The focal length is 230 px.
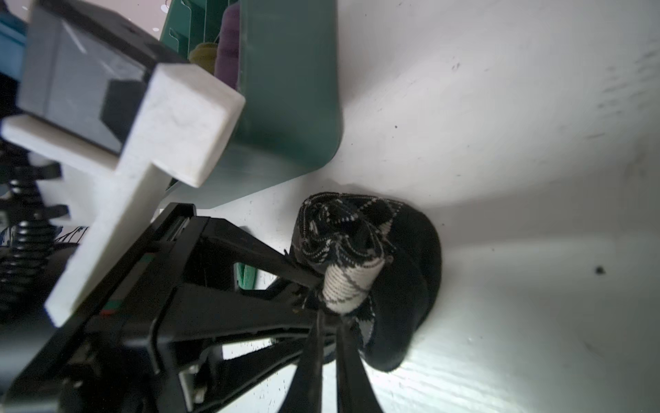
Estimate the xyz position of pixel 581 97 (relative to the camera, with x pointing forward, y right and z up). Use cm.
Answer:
(8.6, 9.4, 3.6)

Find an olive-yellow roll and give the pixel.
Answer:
(204, 55)

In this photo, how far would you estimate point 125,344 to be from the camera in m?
0.072

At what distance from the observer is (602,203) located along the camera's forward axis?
81 millimetres

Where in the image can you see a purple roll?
(229,43)

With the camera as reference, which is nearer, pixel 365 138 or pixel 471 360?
pixel 471 360

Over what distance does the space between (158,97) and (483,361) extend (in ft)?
0.504

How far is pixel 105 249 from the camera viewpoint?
0.261 feet

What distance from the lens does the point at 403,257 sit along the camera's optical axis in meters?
0.110

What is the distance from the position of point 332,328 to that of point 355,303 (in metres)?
0.015

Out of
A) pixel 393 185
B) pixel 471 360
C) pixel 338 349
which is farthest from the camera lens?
pixel 393 185

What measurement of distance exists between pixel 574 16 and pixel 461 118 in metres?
0.048

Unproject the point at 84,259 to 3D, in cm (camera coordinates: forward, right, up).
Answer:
(7.9, -8.4, -1.8)

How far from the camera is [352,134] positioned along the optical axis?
0.536ft

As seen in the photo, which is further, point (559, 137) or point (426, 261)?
point (426, 261)

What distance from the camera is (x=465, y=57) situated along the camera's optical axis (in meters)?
0.115

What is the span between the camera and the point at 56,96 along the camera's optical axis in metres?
0.059

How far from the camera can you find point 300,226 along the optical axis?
134 millimetres

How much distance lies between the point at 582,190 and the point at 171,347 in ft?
0.500
